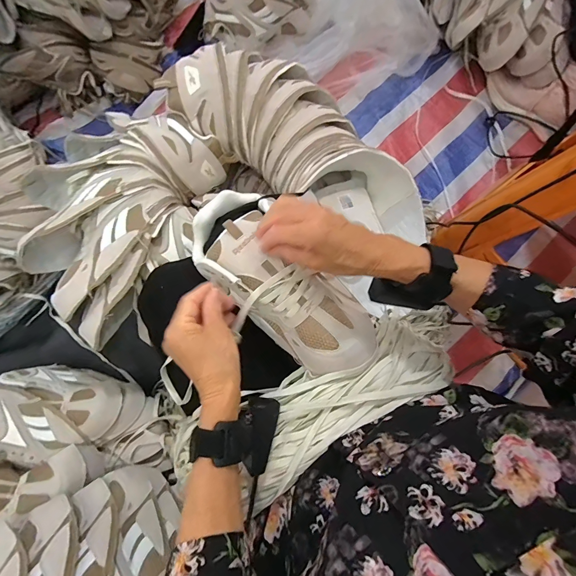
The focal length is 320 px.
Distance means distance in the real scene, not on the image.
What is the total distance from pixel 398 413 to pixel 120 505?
397 millimetres

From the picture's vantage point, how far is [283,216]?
31.6cm

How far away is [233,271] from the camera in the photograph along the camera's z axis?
1.241ft

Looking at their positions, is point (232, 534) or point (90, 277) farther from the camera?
point (90, 277)

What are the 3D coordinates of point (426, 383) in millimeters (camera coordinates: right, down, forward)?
(153, 105, 355)

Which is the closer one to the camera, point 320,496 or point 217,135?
point 320,496

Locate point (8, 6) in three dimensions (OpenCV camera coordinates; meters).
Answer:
(-0.554, -0.556, 0.638)

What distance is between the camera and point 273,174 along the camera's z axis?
0.537 m

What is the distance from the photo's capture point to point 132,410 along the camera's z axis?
1.819ft

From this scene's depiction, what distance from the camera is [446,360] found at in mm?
404

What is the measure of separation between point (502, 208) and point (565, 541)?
44.8 cm

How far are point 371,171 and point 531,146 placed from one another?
53.1 cm

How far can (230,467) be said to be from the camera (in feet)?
0.922

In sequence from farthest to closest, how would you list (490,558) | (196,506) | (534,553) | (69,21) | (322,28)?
1. (322,28)
2. (69,21)
3. (196,506)
4. (490,558)
5. (534,553)

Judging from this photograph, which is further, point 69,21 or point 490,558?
point 69,21

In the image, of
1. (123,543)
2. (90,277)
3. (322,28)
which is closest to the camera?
(123,543)

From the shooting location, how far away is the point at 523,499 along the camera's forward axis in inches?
7.44

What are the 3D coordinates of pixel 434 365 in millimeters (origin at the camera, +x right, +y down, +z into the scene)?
(174, 92, 382)

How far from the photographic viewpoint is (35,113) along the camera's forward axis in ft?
2.665

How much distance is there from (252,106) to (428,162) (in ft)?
1.641

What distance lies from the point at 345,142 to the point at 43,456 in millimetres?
660

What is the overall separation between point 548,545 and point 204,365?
248mm

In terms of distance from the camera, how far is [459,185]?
77.8 cm
